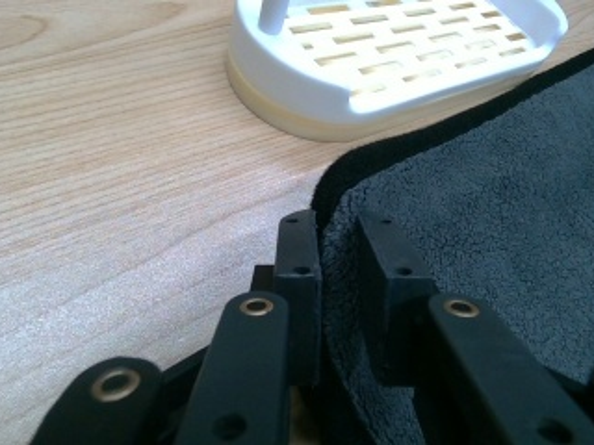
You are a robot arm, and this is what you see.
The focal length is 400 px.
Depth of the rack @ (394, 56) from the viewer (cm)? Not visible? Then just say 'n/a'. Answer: 16.0 centimetres
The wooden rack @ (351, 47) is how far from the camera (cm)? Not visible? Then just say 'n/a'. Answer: n/a
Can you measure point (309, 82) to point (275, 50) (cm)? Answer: 1.4 centimetres
